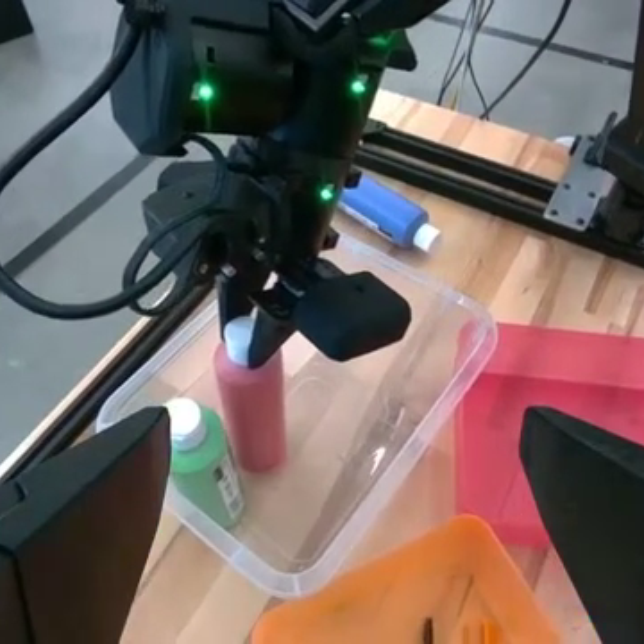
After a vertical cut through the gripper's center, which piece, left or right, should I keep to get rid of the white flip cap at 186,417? Right
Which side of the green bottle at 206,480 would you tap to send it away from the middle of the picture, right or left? Right
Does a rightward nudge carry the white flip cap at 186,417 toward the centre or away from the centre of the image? Toward the centre
